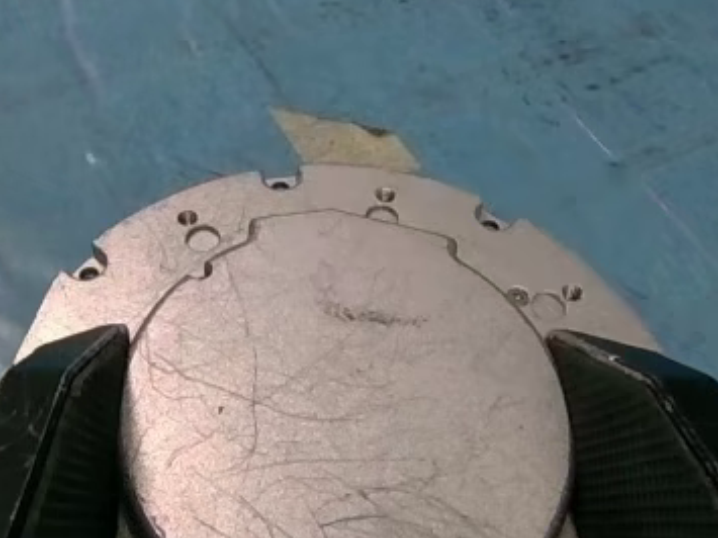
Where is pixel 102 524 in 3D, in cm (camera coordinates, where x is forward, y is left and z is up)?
(8.1, 2.7, -2.7)

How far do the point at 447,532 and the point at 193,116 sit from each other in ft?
0.43

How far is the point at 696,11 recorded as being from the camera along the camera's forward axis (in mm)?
247

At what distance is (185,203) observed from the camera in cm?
12.1

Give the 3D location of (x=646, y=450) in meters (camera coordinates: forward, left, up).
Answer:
(0.083, -0.028, -0.018)

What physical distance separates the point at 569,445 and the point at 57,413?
0.06 meters

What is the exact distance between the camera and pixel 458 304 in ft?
0.35

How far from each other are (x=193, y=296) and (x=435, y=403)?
34 mm

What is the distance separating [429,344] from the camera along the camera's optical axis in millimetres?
102

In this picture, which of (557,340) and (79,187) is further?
(79,187)

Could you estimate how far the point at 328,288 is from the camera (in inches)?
4.17

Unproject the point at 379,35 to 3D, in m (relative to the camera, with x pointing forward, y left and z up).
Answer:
(0.217, -0.005, 0.062)

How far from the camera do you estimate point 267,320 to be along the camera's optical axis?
10.2 cm

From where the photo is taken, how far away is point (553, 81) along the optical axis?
0.21 meters

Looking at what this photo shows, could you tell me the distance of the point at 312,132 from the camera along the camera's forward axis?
0.621 feet

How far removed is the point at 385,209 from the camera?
0.414 feet

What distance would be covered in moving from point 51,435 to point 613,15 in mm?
213

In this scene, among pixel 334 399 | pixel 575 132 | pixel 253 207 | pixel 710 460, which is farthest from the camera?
pixel 575 132

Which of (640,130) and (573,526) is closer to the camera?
(573,526)

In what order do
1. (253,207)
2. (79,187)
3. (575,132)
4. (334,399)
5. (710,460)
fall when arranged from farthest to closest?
1. (575,132)
2. (79,187)
3. (253,207)
4. (334,399)
5. (710,460)

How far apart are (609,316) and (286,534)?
57mm

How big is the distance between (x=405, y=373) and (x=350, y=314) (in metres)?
0.01

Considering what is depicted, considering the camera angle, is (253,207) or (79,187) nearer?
(253,207)
